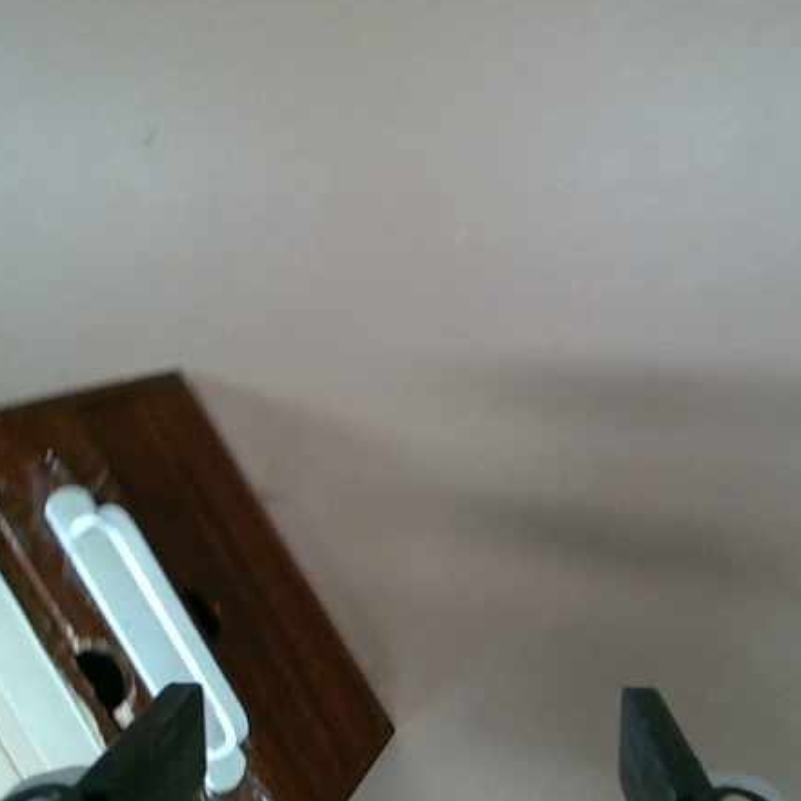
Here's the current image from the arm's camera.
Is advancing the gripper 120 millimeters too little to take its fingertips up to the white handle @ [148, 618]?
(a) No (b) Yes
b
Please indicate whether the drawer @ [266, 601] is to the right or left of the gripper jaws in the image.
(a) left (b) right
a
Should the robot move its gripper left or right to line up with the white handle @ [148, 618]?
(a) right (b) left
b
